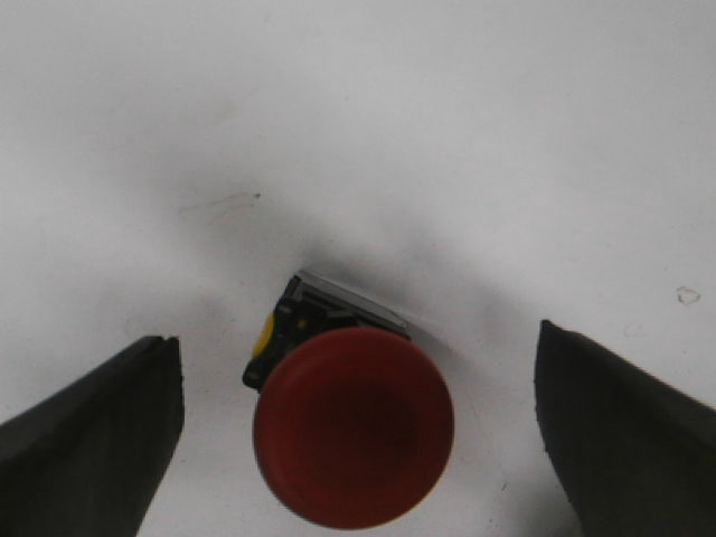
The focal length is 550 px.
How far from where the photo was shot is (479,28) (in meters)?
0.176

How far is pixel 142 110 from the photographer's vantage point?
16.4cm

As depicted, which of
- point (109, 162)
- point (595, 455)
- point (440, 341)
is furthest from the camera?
point (440, 341)

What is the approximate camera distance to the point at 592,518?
0.092 metres

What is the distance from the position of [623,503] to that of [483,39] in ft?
0.458

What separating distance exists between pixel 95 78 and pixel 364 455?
5.14 inches

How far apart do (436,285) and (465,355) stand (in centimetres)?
2.6

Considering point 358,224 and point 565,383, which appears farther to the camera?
point 358,224

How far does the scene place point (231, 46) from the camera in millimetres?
166

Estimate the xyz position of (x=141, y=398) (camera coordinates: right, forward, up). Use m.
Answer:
(-0.037, 0.094, -0.026)

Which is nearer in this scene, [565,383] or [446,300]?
[565,383]

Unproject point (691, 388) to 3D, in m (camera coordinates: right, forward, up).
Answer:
(0.119, 0.197, -0.052)

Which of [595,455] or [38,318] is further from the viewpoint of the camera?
[38,318]

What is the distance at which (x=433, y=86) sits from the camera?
17.5 cm

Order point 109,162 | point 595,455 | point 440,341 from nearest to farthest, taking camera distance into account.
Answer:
point 595,455, point 109,162, point 440,341

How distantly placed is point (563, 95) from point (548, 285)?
63mm

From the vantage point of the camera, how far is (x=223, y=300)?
17.2 centimetres

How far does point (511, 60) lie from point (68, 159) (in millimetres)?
139

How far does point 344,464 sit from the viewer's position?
10.2cm

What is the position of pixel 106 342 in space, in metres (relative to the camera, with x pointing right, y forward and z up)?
(-0.077, 0.168, -0.030)

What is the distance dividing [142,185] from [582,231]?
14.3 cm

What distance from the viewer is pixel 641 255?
0.190 meters

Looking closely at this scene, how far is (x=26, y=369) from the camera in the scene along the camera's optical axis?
0.543 feet
